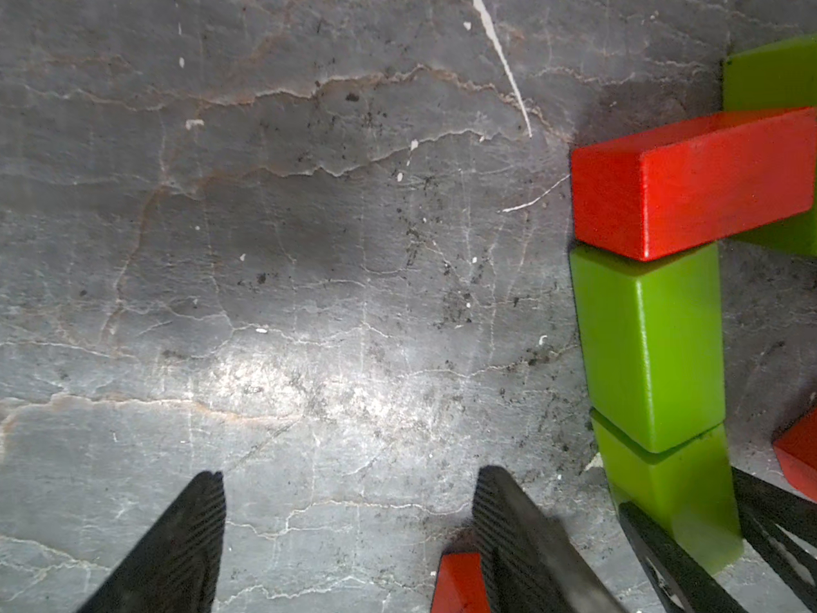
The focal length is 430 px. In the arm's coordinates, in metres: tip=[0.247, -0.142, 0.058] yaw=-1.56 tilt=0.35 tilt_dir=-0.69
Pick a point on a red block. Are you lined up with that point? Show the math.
Red block: pixel (458, 601)
Spot straight below the gripper: (315, 391)
Gap right in the picture ≈ 0.048 m
Gap up in the picture ≈ -0.074 m
Picture right, in the arm's axes = (cos(yaw), sin(yaw)) = (cos(-1.56), sin(-1.56)) = (0.011, -1.000)
Picture up, in the arm's axes = (-sin(yaw), cos(yaw)) = (1.000, 0.011)
Move = gap right × picture right + gap up × picture up = 0.048 × (0.011, -1.000) + (-0.074) × (1.000, 0.011) = (-0.073, -0.049) m
Goal = tip + move = (0.247, -0.142) + (-0.073, -0.049) = (0.174, -0.191) m
Length of the move = √((-0.073)² + (-0.049)²) = 0.088 m
Lined up (within 0.02 m)? 0.088 ≥ 0.02, so no
